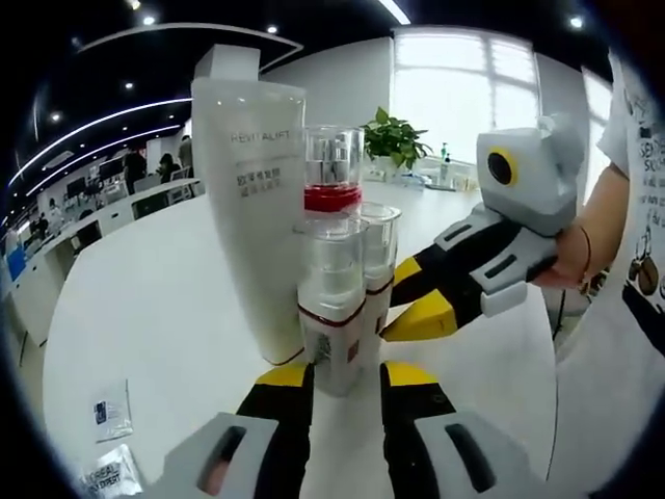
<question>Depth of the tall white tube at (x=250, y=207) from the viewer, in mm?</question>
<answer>Roughly 82 millimetres</answer>
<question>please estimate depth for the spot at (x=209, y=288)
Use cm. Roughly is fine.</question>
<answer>Roughly 24 centimetres</answer>
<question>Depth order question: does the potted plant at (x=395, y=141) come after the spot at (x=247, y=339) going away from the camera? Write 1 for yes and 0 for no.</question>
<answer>1</answer>
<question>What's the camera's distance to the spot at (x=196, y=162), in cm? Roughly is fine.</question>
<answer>Roughly 213 centimetres</answer>
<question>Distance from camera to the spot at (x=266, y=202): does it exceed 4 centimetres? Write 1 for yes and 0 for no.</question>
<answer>1</answer>
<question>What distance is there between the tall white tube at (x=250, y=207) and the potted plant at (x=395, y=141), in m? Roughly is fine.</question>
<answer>Roughly 1.02 metres</answer>
